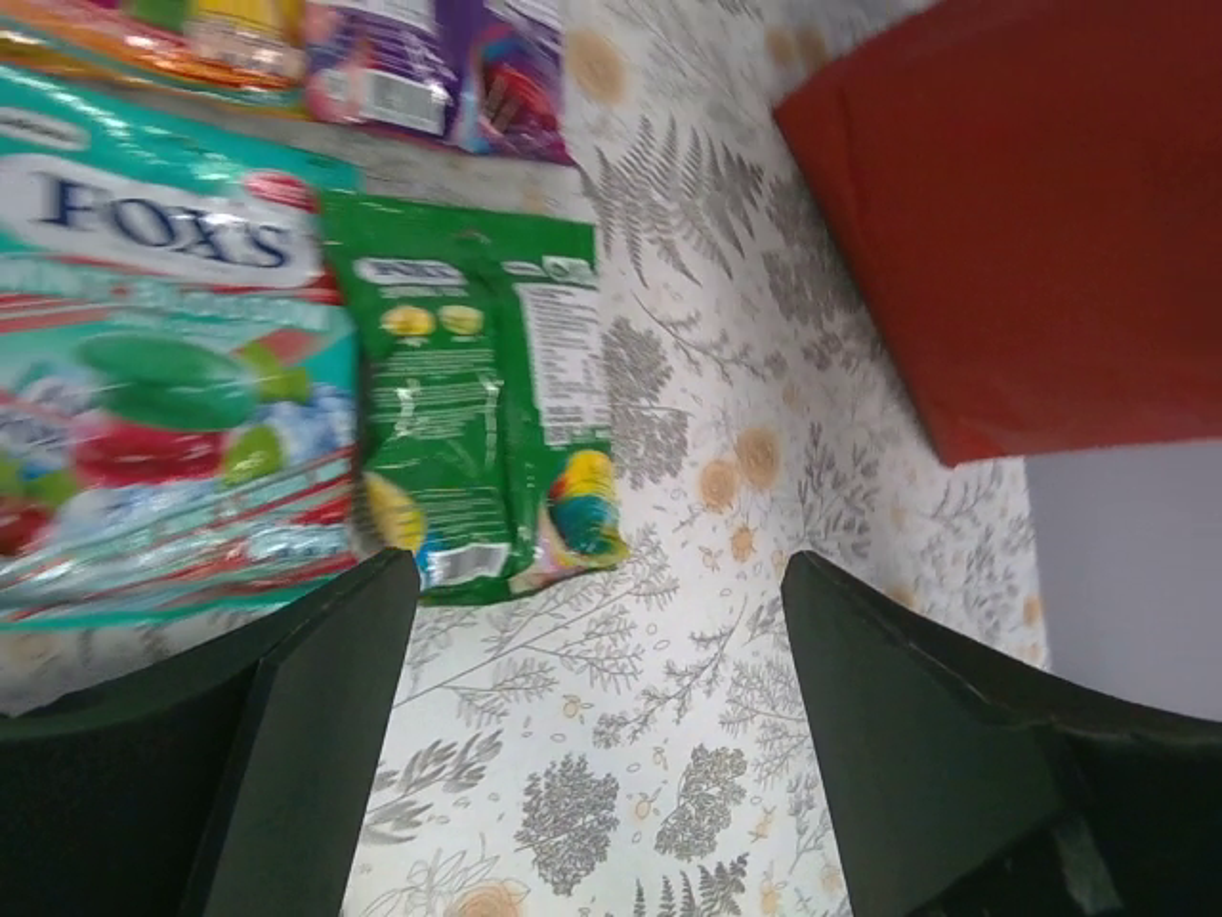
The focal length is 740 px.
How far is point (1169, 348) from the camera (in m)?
0.381
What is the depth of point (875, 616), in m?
0.104
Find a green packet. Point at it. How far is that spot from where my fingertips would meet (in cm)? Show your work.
Where the fingertips would meet: at (596, 562), depth ≈ 14.9 cm
Green packet: at (472, 304), depth ≈ 29.9 cm
Ahead = object depth - fingertip depth = 29.9 - 14.9 = 15.0 cm
Right of the fingertips ≈ -5.4 cm
Down from the fingertips ≈ -8.5 cm
Straight-line distance = √(ahead² + right² + down²) = √(15.0² + (-5.4)² + (-8.5)²) = 18.1 cm
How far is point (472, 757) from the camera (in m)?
0.323
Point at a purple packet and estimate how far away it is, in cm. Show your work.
Pixel: (388, 58)
Opposite edges: (310, 70), (463, 70)
Apparent size = 463 - 310 = 153 px
True size ≈ 6.3 cm
Distance = focal length · true size / apparent size = 740 · 6.3 / 153 = 30.5 cm
